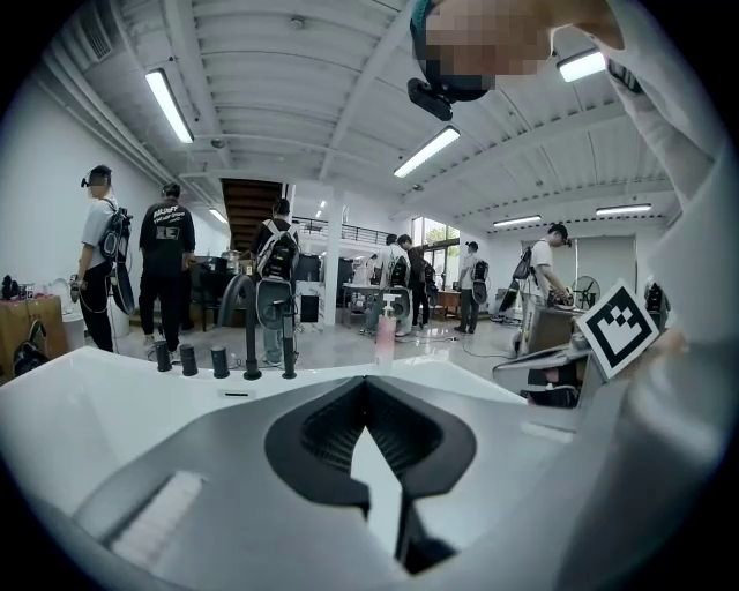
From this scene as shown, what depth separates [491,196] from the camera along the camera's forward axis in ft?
10.069

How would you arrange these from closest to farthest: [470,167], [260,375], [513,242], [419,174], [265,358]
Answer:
[260,375], [265,358], [470,167], [419,174], [513,242]

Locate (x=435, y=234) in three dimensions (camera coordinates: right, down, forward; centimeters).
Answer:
(227.5, -189.0, 534.8)

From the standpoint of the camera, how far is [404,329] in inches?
112.81

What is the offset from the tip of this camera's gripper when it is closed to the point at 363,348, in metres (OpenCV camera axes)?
(-0.055, 0.699, 2.169)

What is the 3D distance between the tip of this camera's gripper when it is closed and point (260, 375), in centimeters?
48.6

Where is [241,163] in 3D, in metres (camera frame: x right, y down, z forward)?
(-2.209, -2.292, 2.268)

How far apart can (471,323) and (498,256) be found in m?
3.286

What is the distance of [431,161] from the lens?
7.740 feet

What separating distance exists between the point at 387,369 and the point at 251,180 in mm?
4066

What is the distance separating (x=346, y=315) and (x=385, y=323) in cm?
309.5

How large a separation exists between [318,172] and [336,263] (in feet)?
5.871

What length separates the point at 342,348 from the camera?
223.6cm

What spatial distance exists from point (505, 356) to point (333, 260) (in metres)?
3.235

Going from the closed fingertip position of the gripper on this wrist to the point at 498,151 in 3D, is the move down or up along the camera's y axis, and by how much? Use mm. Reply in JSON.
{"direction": "up", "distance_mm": 1990}

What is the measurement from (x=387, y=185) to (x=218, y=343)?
4011mm

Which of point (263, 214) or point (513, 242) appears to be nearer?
point (263, 214)

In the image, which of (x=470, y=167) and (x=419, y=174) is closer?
(x=470, y=167)

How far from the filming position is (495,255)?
16.211 ft

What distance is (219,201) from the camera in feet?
11.174

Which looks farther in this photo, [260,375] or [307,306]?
[307,306]

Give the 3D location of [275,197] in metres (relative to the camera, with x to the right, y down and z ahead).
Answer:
(-1.986, -2.061, 3.277)

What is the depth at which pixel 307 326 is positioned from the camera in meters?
2.696

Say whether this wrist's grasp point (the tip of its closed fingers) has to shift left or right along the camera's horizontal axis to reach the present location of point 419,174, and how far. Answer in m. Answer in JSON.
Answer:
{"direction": "right", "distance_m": 0.977}

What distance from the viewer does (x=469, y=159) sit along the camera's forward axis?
2.085m

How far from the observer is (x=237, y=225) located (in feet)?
11.662

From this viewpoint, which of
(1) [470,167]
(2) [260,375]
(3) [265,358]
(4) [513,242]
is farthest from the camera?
(4) [513,242]
